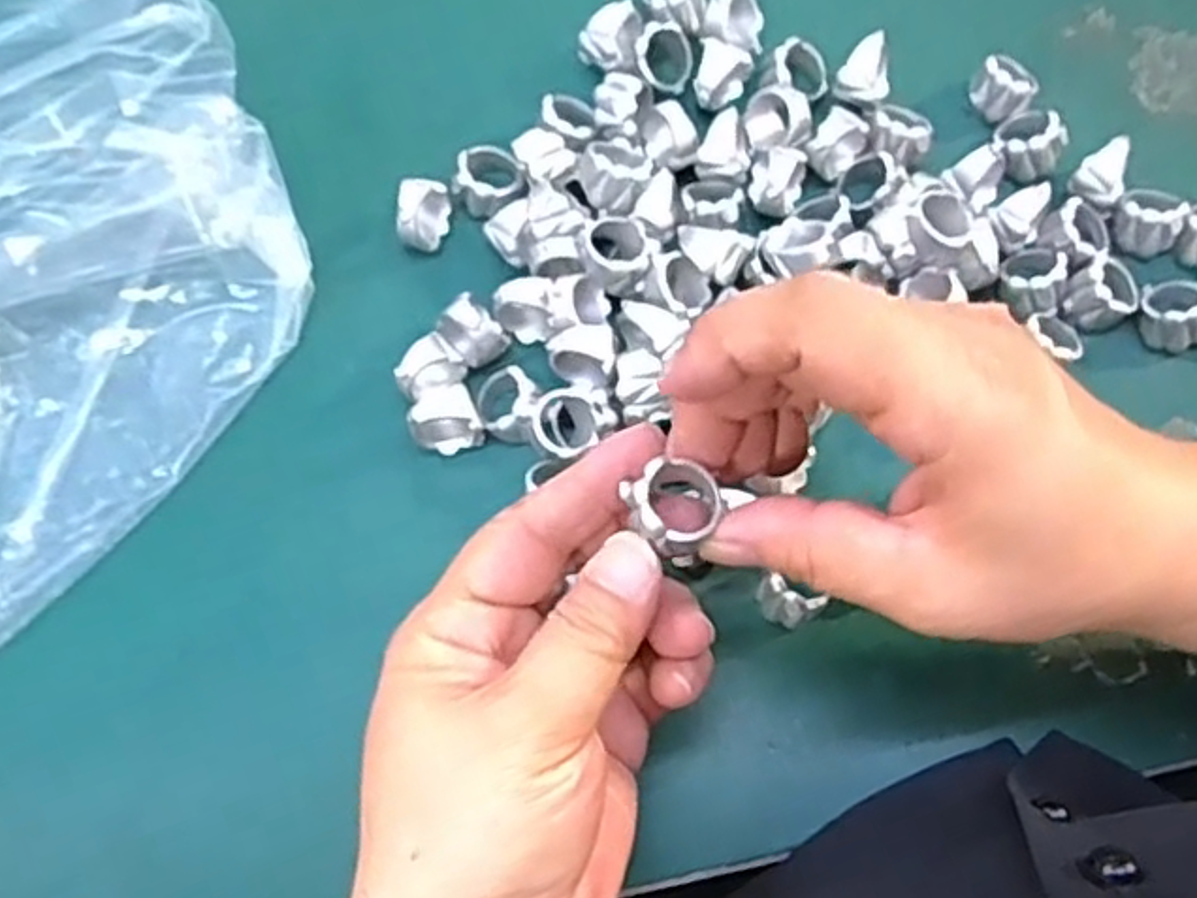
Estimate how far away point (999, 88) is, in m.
0.361
